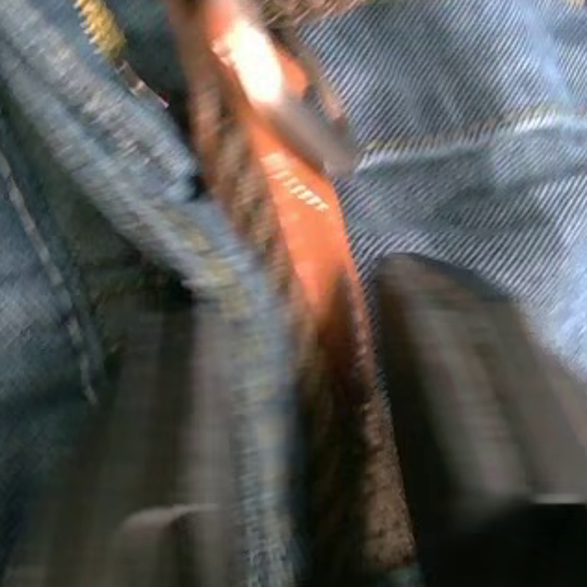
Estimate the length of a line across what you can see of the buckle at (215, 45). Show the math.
Actual span ≈ 1.1 cm
Opposite edges: (186, 69), (258, 11)
Span in pixels = √((258 - 186)² + (69 - 11)²) = 92 px
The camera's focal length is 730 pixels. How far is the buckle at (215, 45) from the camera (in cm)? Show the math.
Depth = focal length · actual span / span in pixels = 730 · 1.1 / 92 = 8.7 cm
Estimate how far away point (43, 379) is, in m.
0.089
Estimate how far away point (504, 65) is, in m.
0.146
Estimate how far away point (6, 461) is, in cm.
8.5
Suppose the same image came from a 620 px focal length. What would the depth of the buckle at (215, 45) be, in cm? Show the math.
Depth = focal length · actual span / span in pixels = 620 · 1.1 / 92 = 7.4 cm
